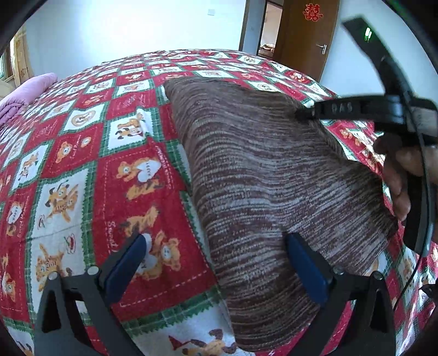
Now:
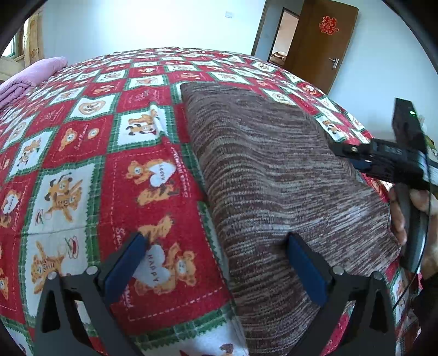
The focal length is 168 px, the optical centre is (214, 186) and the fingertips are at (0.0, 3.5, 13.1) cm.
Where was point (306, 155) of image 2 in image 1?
[286, 136]
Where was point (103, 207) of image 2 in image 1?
[96, 205]
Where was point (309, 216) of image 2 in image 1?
[288, 196]
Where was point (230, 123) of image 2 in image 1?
[212, 114]
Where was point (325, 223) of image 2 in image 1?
[307, 204]
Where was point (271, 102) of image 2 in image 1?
[253, 91]
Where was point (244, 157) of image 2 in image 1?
[226, 142]
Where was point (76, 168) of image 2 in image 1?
[72, 175]
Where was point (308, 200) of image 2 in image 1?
[285, 179]
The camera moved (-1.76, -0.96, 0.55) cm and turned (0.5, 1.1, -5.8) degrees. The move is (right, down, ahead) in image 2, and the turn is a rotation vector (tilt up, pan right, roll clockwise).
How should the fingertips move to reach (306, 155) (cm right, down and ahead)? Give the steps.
In image 1: (286, 136)
Lens distortion: too large to triangulate
Depth by eye ~ 15.6 cm
Right of the camera ~ 9.8 cm
Down from the camera ~ -3.2 cm
From the fingertips = (right, down, depth) - fingertips = (9.8, -3.2, 15.6) - (0.0, 3.5, 13.1) = (9.8, -6.7, 2.5) cm
Between the fingers? no
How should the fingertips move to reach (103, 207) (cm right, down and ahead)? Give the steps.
In image 1: (96, 205)
Lens distortion: too large to triangulate
Depth by eye ~ 11.5 cm
Right of the camera ~ -9.0 cm
Down from the camera ~ 1.7 cm
From the fingertips = (right, down, depth) - fingertips = (-9.0, 1.7, 11.5) - (0.0, 3.5, 13.1) = (-9.0, -1.8, -1.6) cm
Between the fingers? no
